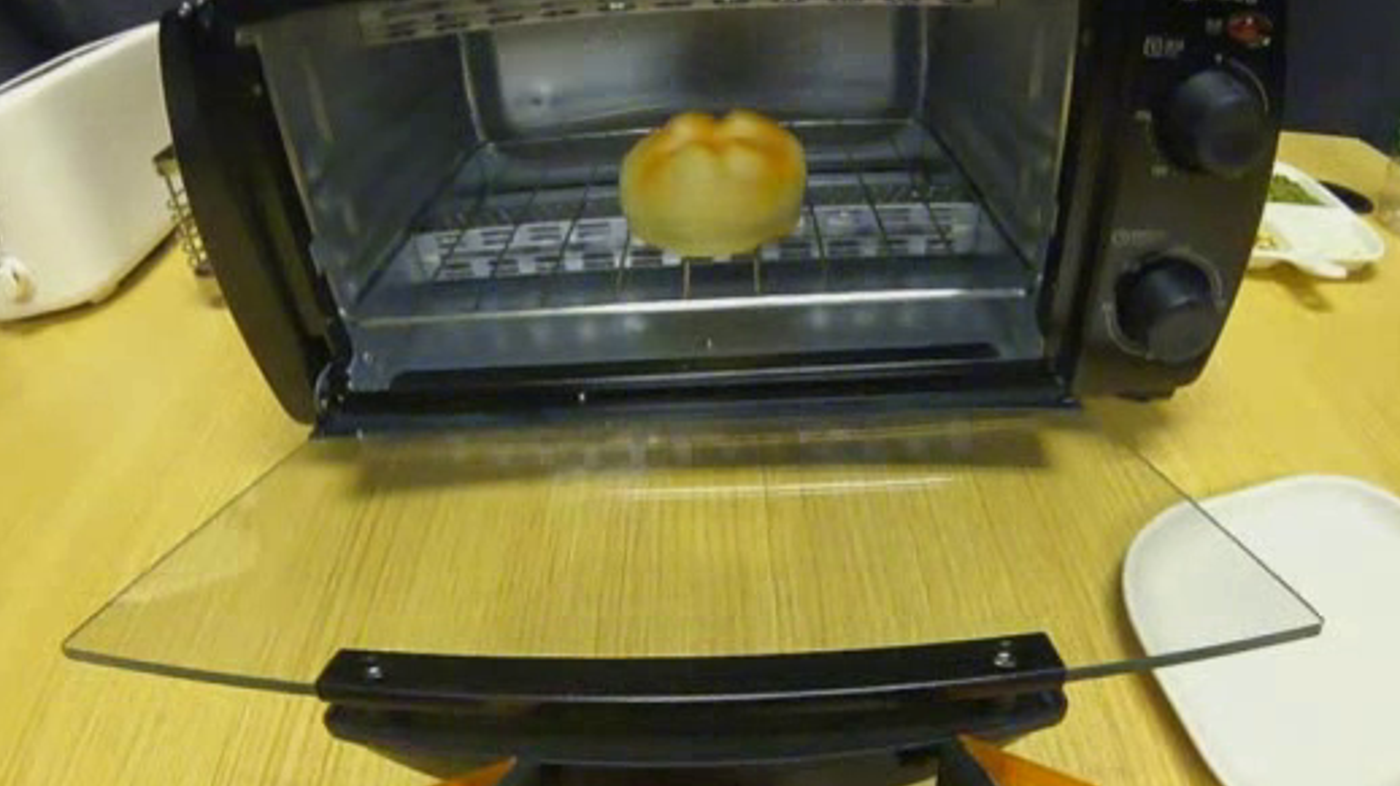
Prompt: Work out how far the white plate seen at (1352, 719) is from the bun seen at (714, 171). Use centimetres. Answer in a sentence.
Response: The actual distance between the white plate seen at (1352, 719) and the bun seen at (714, 171) is close to 29cm.

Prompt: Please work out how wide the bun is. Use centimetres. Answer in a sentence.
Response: The real-world width of the bun is close to 7cm.

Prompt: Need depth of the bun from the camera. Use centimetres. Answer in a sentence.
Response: In this image, the depth of the bun is roughly 30cm.

